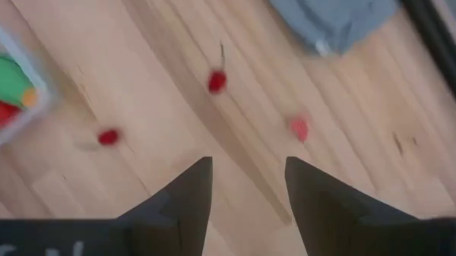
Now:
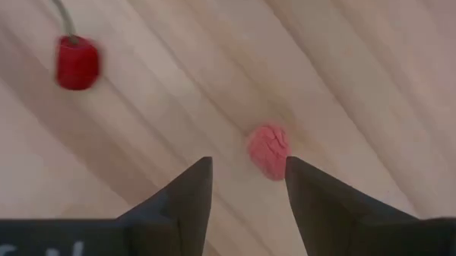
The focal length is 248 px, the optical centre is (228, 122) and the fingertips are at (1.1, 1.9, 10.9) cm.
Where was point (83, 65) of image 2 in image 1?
[218, 81]
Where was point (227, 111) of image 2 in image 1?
[282, 111]
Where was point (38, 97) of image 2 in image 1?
[193, 96]
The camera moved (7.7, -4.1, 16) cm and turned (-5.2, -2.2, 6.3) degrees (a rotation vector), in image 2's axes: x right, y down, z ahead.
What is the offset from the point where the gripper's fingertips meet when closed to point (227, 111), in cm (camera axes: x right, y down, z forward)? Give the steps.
Match in image 1: (282, 111)
Lens distortion: small
Without the rotation = (282, 111) rotated by (5.2, 2.2, -6.3) degrees = (290, 82)
Parallax in x = 290 - 227 = 63 px
Pixels from centre = 290 - 228 = 62 px
Depth = (focal length * move right - pixels from centre * move ahead) / parallax = (248 * 7.7 - 62 * 16) / 63 = (1909.6 - 992) / 63 = 917.6 / 63 = 14.6 cm
Right of the camera = (x - centre x) * depth / focal length = (227 - 228) * 14.6 / 248 = -0.1 cm
Down from the camera = (y - centre y) * depth / focal length = (111 - 122) * 14.6 / 248 = -0.6 cm
Offset = (right, down, depth) - fingertips = (-0.1, -0.6, 14.6) - (1.1, 1.9, 10.9) = (-1.2, -2.5, 3.7) cm
Is that point where the fingertips would close? no
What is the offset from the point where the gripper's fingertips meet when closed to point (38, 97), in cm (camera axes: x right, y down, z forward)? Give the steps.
Match in image 1: (193, 96)
Lens distortion: small
Without the rotation = (193, 96) rotated by (5.2, 2.2, -6.3) degrees = (198, 77)
Parallax in x = 198 - 38 = 160 px
Pixels from centre = 198 - 228 = -30 px
Depth = (focal length * move right - pixels from centre * move ahead) / parallax = (248 * 7.7 - (-30) * 16) / 160 = (1909.6 - (-480)) / 160 = 2389.6 / 160 = 14.9 cm
Right of the camera: about -11.6 cm
Down from the camera: about -1.5 cm
Offset = (right, down, depth) - fingertips = (-11.6, -1.5, 14.9) - (1.1, 1.9, 10.9) = (-12.7, -3.4, 4.0) cm
Is that point where the fingertips would close? no
